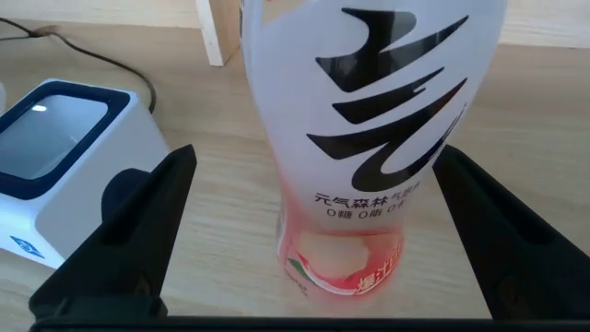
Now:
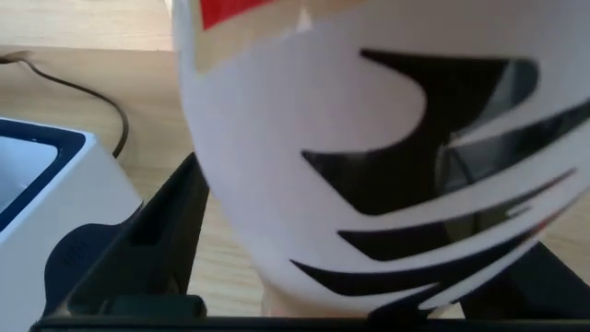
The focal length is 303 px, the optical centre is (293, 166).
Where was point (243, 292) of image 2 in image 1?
[257, 224]
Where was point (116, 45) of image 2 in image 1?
[138, 21]
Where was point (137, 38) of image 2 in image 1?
[158, 14]
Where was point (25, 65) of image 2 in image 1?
[56, 38]
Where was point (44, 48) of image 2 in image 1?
[71, 23]
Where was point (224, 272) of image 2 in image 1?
[241, 209]
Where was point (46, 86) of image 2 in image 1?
[77, 58]
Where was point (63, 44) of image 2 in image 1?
[88, 20]
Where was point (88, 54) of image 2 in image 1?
[113, 30]
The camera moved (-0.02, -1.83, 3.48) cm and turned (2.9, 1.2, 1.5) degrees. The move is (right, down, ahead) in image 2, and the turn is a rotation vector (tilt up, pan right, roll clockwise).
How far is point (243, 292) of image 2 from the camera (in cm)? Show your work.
In image 1: (257, 224)
Lens distortion: small
With the camera's turn undone = (257, 224) rotated by (-2.9, -1.2, -1.5) degrees = (252, 241)
Disparity in y = 241 - 292 = -51 px
Pixels from centre = 241 - 166 = 75 px
Depth = (focal length · move down - pixels from centre · move ahead) / disparity = (303 · (-1.83) - 75 · 3.48) / (-51) = (-554.49 - 261) / (-51) = -815.49 / (-51) = 16.0 cm
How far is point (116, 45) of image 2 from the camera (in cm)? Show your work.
In image 1: (138, 21)
Lens distortion: small
With the camera's turn undone = (138, 21) rotated by (-2.9, -1.2, -1.5) degrees = (130, 42)
Disparity in x = 130 - 116 = 14 px
Pixels from centre = 130 - 293 = -163 px
Depth = (focal length · move right - pixels from centre · move ahead) / disparity = (303 · (-0.02) - (-163) · 3.48) / 14 = (-6.06 - (-567.24)) / 14 = 561.18 / 14 = 40.1 cm
